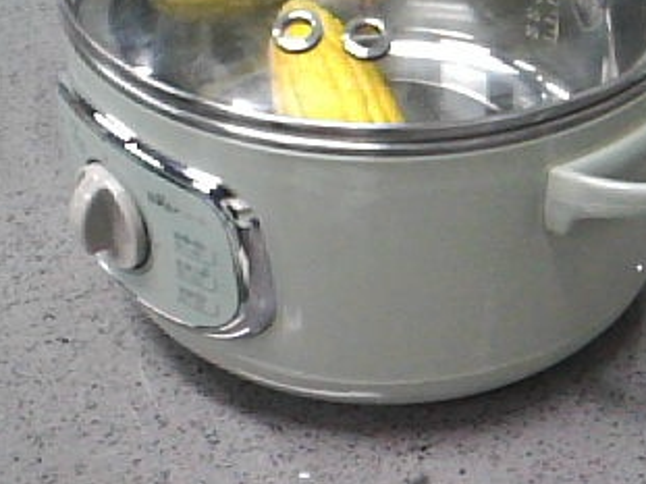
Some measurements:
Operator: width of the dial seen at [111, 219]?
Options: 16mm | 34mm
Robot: 34mm
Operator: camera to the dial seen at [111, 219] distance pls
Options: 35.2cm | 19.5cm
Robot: 35.2cm
